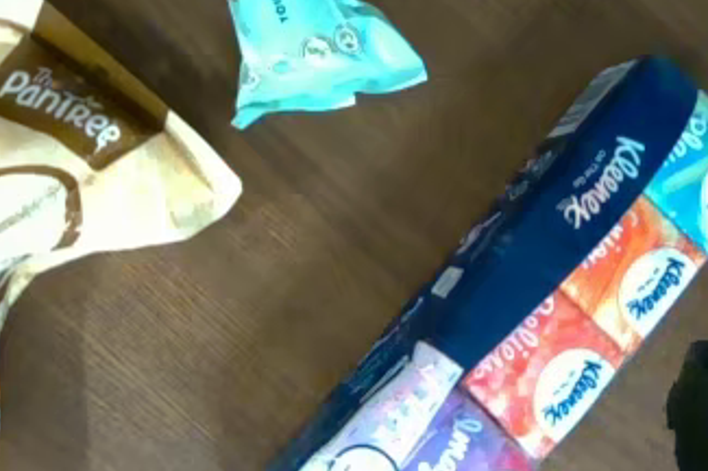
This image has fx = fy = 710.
- Left/right offset of the cream snack bag @ column 77, row 175 with respect to the end effector? Answer in a sentence.
- The side-to-side move that centers the gripper on the cream snack bag @ column 77, row 175 is 9.7 centimeters left.
- Would the hand remain short of the cream snack bag @ column 77, row 175 following a 7.9 centimeters forward move along its axis?
- yes
- For alignment with the teal wipes packet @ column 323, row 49, what lateral step should the arm take? Answer in a sentence.
- Laterally, the teal wipes packet lies away from the gripper tips by 0.3 centimeters left.
- Tell me whether the jaws would still fall short of the multicoloured tissue pack @ column 484, row 373 once pushed 9 centimeters along their axis.
- yes
- quick check: the multicoloured tissue pack @ column 484, row 373 left or right of the tool tip
Answer in a sentence.
- In the photo, the multicoloured tissue pack @ column 484, row 373 is found to the right of the gripper.
- Tell me the along-axis distance from the gripper's tips to the teal wipes packet. Answer in a sentence.
- Moving straight along its axis, the tool tip reaches the level of the teal wipes packet after 19.9 centimeters.
